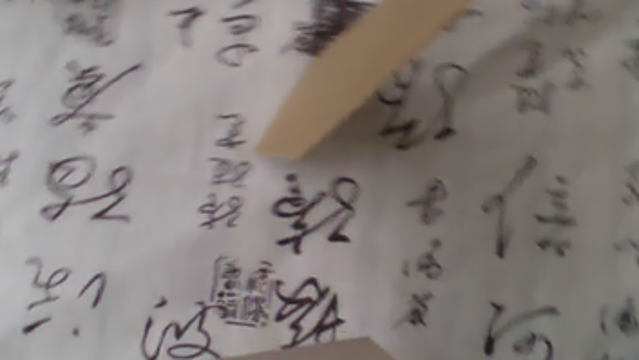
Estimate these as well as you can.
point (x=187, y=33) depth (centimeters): 40
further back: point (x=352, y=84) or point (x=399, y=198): point (x=399, y=198)
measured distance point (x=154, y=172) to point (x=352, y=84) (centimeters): 12
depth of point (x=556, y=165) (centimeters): 40
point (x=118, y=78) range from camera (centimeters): 40
